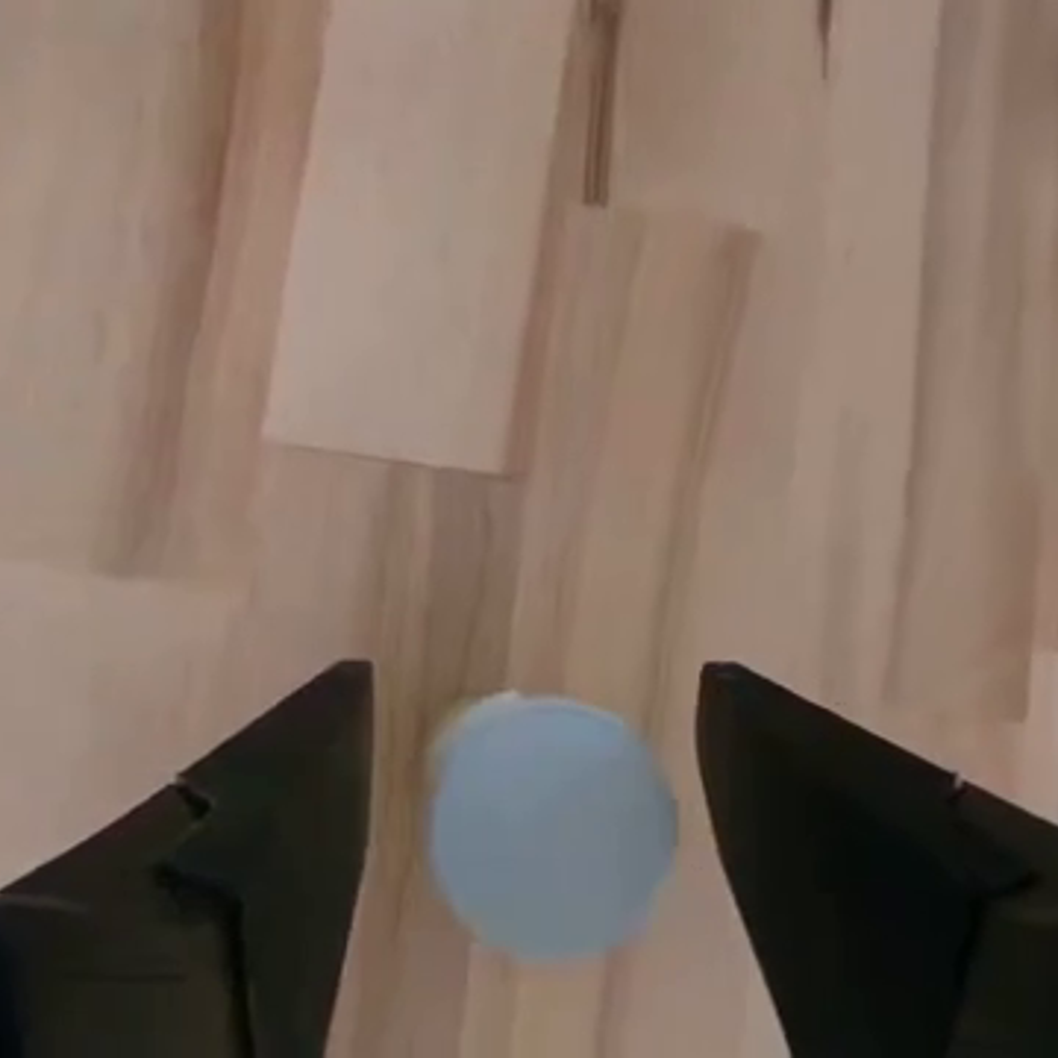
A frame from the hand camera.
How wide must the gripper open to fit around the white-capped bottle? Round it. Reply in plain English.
The true width of the white-capped bottle is 1 inch.
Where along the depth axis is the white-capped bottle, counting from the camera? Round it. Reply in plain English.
Seen from the camera, the white-capped bottle lies at a depth of 4 inches.
